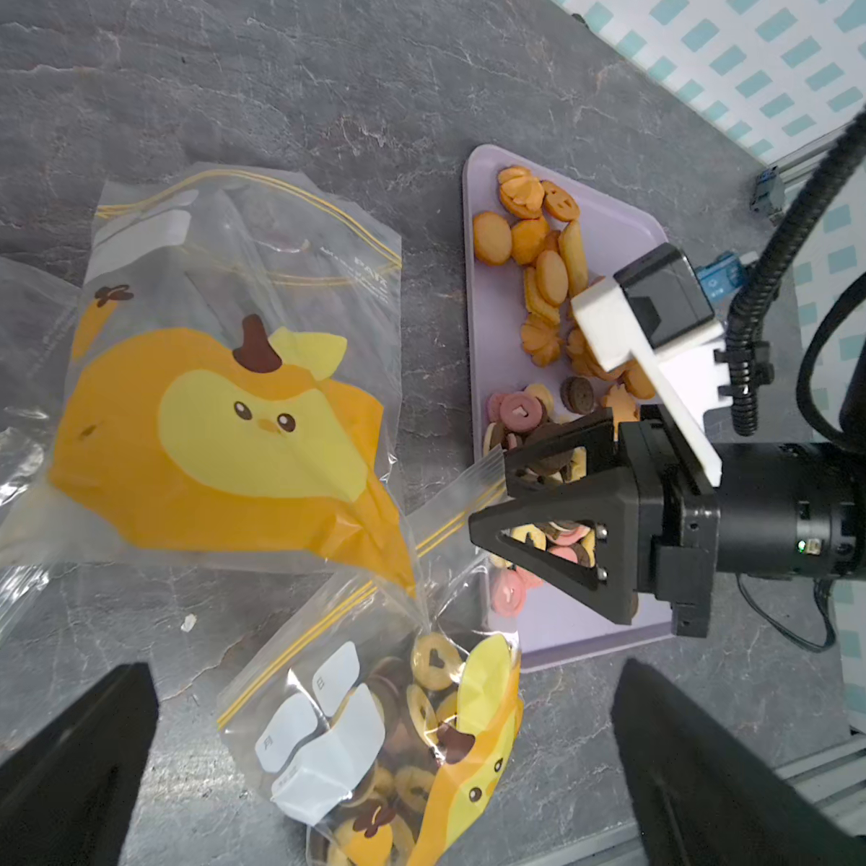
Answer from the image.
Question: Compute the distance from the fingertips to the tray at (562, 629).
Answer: 32.4cm

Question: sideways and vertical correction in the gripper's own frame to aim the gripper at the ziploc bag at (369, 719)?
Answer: Left by 0.4cm / down by 12.5cm

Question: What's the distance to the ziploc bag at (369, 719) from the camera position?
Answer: 22.0cm

